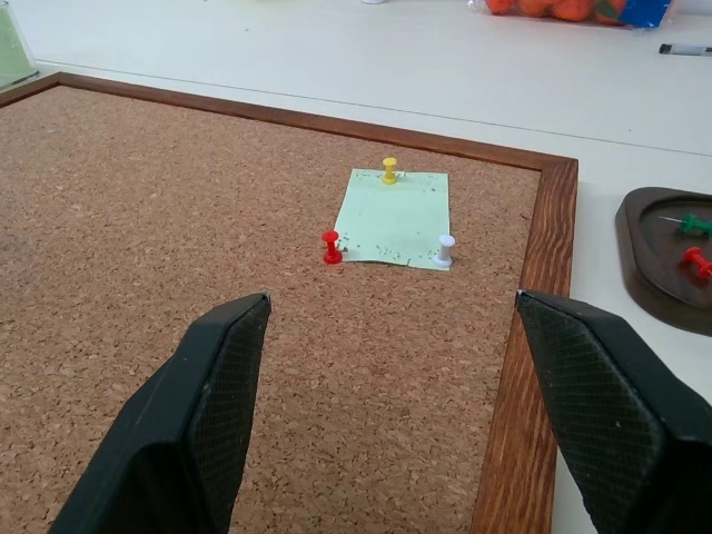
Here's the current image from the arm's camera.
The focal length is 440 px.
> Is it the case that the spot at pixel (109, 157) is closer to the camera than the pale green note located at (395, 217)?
no
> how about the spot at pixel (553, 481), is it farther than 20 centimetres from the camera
no
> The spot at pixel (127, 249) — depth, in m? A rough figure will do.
0.19 metres
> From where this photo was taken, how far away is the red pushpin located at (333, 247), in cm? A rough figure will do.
18 centimetres
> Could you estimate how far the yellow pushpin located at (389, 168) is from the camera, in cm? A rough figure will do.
22 centimetres
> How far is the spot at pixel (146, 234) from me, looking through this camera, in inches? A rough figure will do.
8 inches
